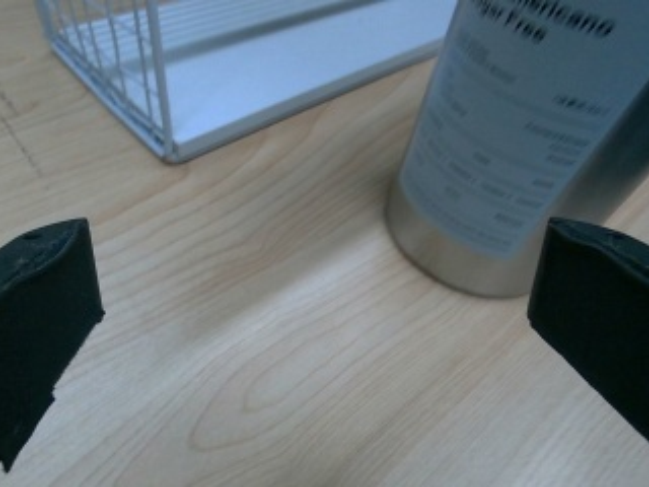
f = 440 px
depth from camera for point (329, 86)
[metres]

about 0.282 m

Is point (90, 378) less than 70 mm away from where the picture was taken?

nope

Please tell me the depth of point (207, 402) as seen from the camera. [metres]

about 0.154 m

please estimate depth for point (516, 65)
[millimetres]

about 137 mm

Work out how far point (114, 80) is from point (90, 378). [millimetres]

about 185 mm

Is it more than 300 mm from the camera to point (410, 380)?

nope

